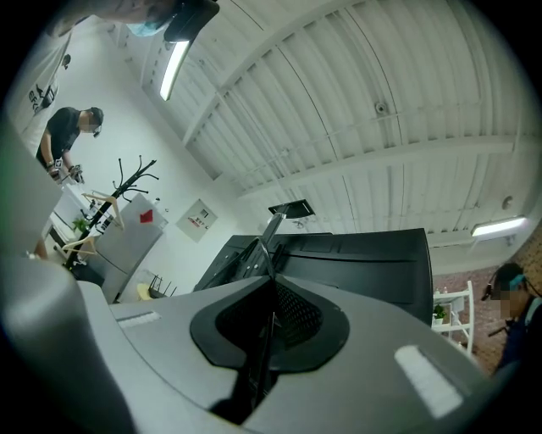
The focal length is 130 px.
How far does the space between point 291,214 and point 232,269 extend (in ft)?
1.344

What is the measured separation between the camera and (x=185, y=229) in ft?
5.784

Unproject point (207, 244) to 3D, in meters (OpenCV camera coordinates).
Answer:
(-1.096, 0.513, 2.008)

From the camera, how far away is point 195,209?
1.911 m

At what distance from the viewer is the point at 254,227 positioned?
2922 mm

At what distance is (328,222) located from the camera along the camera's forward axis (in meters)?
2.221

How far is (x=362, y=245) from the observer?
0.360 metres

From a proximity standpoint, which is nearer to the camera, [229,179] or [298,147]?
[298,147]

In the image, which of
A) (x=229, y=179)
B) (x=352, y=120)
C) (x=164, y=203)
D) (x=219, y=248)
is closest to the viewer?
(x=352, y=120)

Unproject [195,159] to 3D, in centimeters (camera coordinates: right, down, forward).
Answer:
(-146.2, -103.8, 209.8)

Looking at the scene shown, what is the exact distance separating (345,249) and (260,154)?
1.721 meters

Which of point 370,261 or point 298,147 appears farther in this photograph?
point 298,147

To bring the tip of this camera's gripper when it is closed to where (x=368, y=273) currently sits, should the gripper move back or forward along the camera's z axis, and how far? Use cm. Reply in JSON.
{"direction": "forward", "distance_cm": 17.3}

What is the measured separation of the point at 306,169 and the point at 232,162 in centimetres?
131.2

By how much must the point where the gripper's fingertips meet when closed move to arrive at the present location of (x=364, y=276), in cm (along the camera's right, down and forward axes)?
(25.6, 11.5, 17.4)

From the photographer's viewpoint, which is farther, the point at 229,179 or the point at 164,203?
the point at 229,179

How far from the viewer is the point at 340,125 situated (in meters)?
1.061

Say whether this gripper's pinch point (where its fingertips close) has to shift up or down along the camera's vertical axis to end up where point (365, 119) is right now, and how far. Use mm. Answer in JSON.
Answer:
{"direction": "up", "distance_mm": 967}

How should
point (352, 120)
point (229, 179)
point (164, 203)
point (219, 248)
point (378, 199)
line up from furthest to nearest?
point (229, 179), point (219, 248), point (164, 203), point (378, 199), point (352, 120)

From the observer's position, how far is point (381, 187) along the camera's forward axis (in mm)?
1305

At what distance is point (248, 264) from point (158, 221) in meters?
1.497

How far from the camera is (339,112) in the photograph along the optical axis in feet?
3.180

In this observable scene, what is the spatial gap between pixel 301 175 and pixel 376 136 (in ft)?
3.212

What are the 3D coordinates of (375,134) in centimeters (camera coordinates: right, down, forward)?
(103.6, -80.4, 94.4)

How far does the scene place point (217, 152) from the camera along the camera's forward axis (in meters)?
2.065

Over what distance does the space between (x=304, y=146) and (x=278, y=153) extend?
14.86 inches

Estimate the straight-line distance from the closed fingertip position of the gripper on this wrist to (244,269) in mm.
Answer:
413
